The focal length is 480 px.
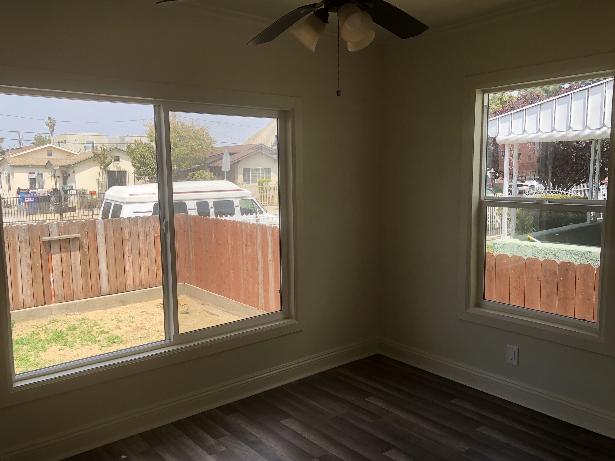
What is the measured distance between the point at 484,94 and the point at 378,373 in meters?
2.24

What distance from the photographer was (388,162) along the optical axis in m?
4.01

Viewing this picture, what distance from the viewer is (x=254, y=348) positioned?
3455 millimetres

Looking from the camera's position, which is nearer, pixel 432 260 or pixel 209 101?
pixel 209 101

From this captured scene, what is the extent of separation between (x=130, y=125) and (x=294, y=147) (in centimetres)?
115

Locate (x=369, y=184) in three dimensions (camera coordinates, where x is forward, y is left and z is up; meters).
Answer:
(4.02, -0.52, 0.39)

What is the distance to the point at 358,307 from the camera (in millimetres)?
4076

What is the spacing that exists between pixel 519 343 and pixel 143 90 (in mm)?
2913

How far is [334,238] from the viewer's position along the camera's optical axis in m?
3.84

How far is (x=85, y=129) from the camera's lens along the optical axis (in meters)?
2.77

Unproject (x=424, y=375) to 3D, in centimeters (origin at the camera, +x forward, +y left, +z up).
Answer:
(372, -91, -113)

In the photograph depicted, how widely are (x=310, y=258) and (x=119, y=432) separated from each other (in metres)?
1.73

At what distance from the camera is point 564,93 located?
2.99 m

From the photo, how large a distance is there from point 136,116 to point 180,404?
6.05 feet

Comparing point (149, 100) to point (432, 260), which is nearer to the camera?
point (149, 100)

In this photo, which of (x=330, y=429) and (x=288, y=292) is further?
(x=288, y=292)

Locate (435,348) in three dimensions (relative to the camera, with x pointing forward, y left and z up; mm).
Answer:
(3780, -1014, -929)

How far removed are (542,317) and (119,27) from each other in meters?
3.17

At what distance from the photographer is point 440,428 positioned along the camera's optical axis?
2.92m

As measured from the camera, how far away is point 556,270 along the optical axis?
3.09 meters

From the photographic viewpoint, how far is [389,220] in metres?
4.04
